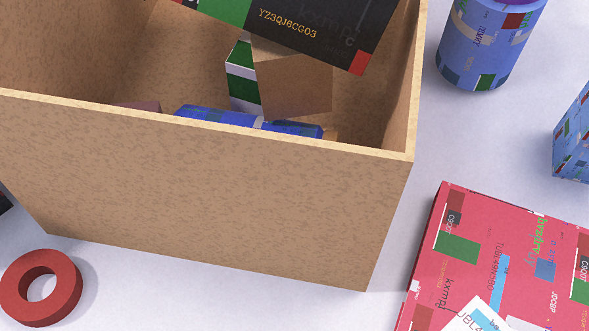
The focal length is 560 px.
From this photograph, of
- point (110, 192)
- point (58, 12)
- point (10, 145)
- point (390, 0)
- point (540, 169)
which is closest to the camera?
point (390, 0)

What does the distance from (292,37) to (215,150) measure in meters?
0.100

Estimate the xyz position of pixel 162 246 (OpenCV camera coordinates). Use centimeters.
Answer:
(-11.7, 7.2, 49.2)

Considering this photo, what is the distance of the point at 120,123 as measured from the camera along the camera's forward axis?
33.0 centimetres

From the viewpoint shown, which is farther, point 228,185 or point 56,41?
point 56,41

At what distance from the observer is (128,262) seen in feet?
1.661

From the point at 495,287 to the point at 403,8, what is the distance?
0.906 ft

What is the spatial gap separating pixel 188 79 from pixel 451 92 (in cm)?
29.2

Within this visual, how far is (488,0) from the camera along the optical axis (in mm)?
514

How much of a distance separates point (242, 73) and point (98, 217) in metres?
0.183

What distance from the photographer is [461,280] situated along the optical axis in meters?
0.467

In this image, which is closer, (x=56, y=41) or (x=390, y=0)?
(x=390, y=0)

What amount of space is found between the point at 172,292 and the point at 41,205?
5.24 inches

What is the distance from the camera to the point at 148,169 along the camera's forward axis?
37.3 centimetres

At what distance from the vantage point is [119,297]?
1.604ft

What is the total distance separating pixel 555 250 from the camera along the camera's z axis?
0.482m

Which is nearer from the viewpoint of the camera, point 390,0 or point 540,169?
point 390,0

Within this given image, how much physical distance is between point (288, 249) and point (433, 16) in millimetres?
382

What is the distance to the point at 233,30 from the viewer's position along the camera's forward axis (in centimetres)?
65.6

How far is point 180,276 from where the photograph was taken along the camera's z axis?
1.641ft

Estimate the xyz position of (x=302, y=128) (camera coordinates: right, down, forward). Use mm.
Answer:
(7, -33, 494)

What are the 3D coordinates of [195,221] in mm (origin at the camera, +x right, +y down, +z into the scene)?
(-77, 44, 432)

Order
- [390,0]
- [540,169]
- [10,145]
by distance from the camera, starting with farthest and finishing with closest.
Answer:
[540,169]
[10,145]
[390,0]
